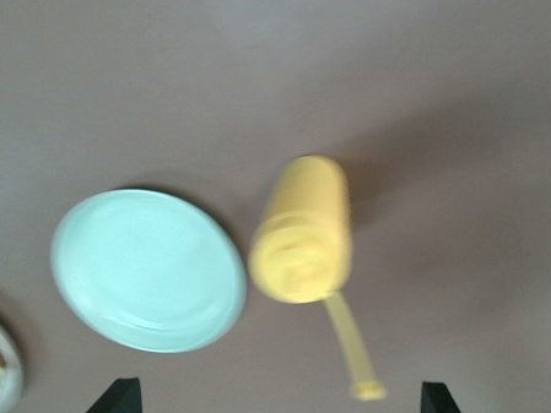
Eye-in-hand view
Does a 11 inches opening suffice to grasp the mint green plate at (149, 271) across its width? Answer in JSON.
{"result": true}
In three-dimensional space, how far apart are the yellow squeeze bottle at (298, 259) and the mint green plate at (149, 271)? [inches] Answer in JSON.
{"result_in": 10.5}
